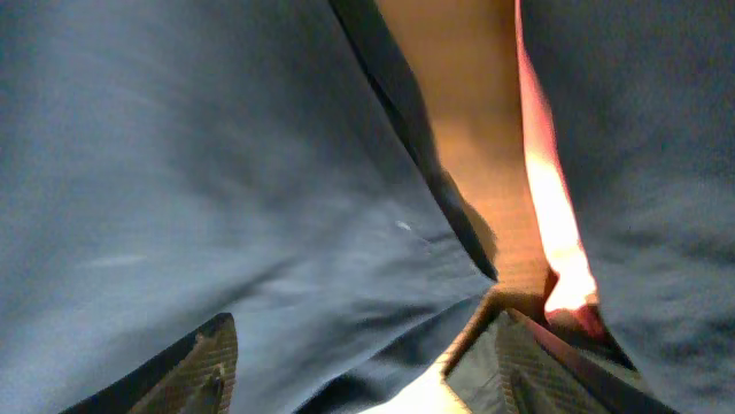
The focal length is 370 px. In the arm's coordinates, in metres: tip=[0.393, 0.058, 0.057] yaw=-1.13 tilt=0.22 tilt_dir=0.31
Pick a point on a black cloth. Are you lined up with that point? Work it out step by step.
Black cloth: at (215, 191)
Where the gripper would land: (359, 248)
Offset right in the picture ≈ -0.063 m
Offset up in the picture ≈ 0.025 m
Picture right, in the arm's axes = (cos(yaw), sin(yaw)) = (cos(-1.13), sin(-1.13)) = (0.427, -0.904)
Picture up, in the arm's axes = (-sin(yaw), cos(yaw)) = (0.904, 0.427)
Move = offset right * picture right + offset up * picture up = -0.063 * (0.427, -0.904) + 0.025 * (0.904, 0.427) = (-0.004, 0.068) m
Goal = tip + move = (0.393, 0.058) + (-0.004, 0.068) = (0.389, 0.126) m
Length of the move = sqrt((-0.004)^2 + 0.068^2) = 0.068 m
Lined up (within 0.02 m)? 0.068 >= 0.02, so no
